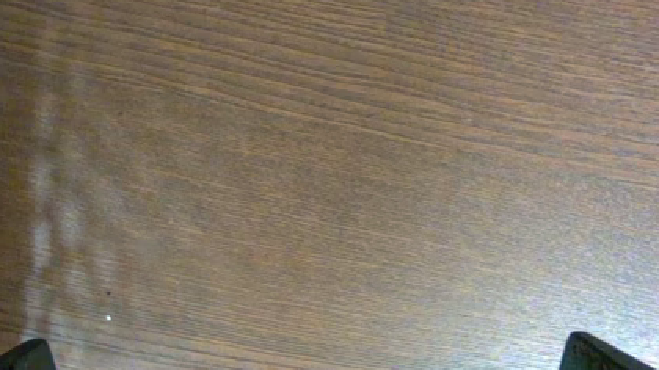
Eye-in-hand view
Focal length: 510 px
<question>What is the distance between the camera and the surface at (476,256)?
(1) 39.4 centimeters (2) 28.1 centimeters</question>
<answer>2</answer>
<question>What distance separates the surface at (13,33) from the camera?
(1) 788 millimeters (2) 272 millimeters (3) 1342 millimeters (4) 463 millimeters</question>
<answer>2</answer>
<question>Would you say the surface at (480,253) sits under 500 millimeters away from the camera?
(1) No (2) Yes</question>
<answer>2</answer>
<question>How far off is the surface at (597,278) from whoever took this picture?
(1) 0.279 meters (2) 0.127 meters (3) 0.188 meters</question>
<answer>1</answer>
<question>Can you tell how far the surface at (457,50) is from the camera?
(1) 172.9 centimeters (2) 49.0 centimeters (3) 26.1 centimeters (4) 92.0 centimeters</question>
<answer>3</answer>
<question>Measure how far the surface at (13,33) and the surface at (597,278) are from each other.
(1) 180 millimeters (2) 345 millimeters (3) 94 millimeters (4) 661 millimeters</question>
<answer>2</answer>
